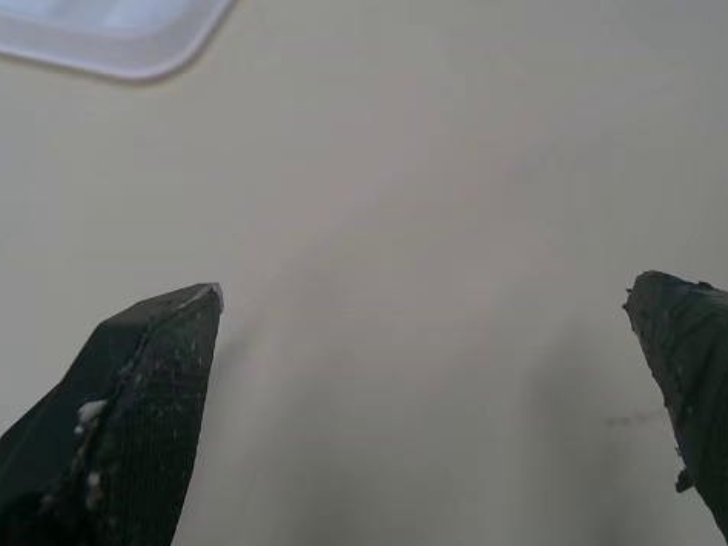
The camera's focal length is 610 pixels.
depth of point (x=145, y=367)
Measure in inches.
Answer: 2.8 inches
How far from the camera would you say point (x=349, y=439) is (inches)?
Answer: 5.1 inches
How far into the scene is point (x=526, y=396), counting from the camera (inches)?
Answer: 5.3 inches
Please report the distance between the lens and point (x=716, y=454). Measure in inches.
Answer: 3.0 inches
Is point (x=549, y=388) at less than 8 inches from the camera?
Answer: Yes
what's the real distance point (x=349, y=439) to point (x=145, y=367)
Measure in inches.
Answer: 2.6 inches
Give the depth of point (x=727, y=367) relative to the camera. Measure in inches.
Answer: 3.0 inches
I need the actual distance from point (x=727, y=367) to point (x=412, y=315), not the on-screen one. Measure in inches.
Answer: 3.1 inches
